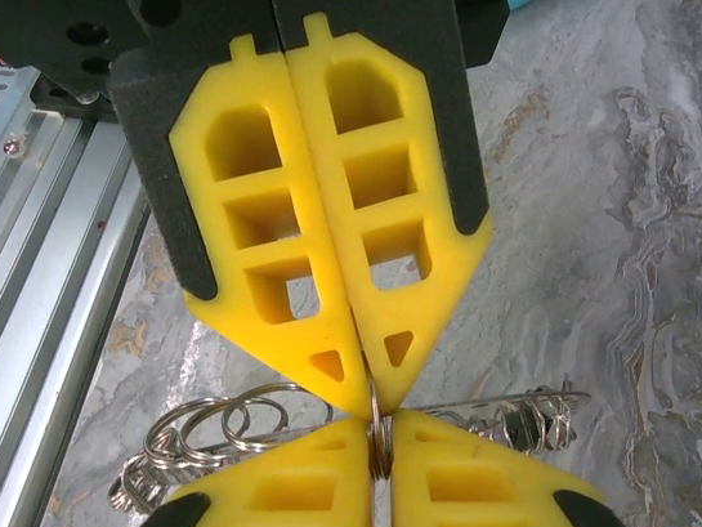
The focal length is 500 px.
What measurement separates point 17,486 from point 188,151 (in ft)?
0.73

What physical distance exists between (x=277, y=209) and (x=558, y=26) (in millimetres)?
334

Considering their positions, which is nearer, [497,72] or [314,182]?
[314,182]

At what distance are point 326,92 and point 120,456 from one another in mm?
214

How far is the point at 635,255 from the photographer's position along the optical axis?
264 mm

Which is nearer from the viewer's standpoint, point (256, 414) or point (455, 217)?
point (455, 217)

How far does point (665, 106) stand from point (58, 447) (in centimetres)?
38.5

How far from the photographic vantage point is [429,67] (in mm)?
74

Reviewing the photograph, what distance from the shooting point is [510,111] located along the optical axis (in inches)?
12.00

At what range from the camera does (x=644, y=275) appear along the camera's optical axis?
0.26 meters

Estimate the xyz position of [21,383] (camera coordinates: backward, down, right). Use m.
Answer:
(-0.244, 0.056, -0.154)

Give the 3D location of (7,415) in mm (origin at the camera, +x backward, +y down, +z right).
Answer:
(-238, 69, -157)

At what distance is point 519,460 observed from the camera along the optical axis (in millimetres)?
71

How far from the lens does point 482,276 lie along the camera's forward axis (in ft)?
0.86

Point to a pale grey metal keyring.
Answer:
(375, 421)

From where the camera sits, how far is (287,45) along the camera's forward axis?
0.07m

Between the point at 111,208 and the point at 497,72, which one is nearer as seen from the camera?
the point at 111,208

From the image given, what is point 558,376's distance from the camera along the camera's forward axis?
0.24 meters
